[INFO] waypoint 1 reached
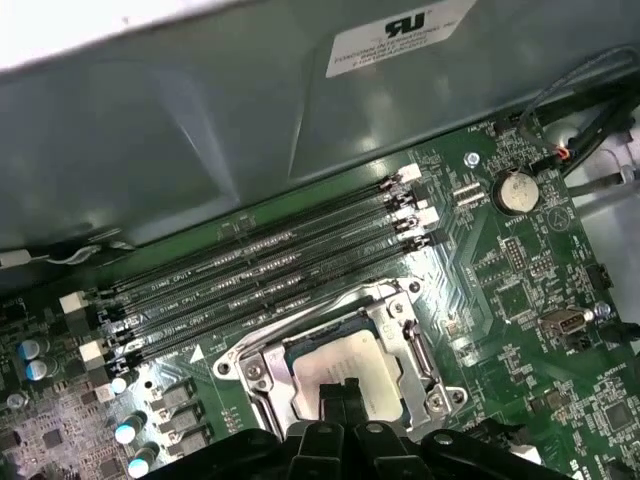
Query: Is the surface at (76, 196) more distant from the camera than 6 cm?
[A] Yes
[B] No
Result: A
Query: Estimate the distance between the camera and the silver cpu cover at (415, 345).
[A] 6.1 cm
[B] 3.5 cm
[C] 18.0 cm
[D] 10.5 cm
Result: C
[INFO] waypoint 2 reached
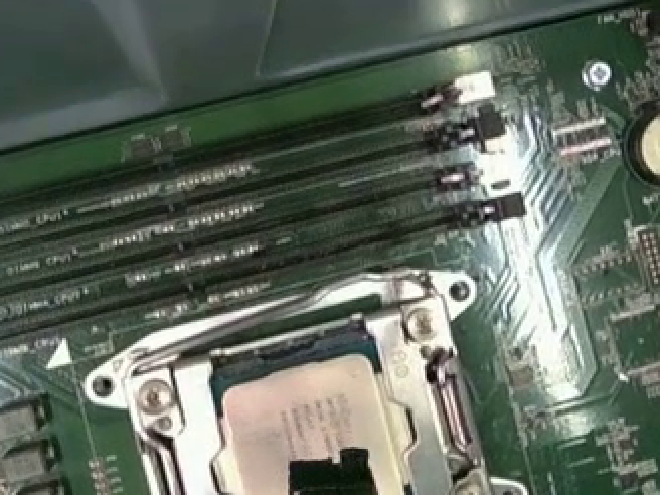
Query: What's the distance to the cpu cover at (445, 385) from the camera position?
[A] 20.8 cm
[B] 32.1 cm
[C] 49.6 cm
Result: A
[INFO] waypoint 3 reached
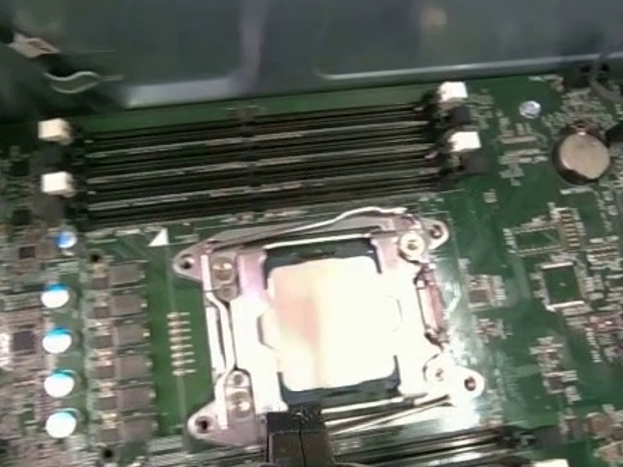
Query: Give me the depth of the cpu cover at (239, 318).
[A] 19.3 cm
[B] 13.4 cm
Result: A
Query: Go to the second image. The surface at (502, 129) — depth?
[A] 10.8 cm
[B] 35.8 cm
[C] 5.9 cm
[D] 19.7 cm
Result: D
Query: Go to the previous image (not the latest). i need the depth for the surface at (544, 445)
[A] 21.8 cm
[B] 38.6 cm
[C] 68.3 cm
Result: A
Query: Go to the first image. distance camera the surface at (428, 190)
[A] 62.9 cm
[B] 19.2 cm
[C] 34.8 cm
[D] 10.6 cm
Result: B
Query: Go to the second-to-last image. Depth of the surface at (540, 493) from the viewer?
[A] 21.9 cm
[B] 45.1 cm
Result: A
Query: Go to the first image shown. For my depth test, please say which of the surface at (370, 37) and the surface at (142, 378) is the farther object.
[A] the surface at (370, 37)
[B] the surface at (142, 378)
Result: B
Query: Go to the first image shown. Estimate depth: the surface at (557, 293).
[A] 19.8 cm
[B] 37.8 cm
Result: A
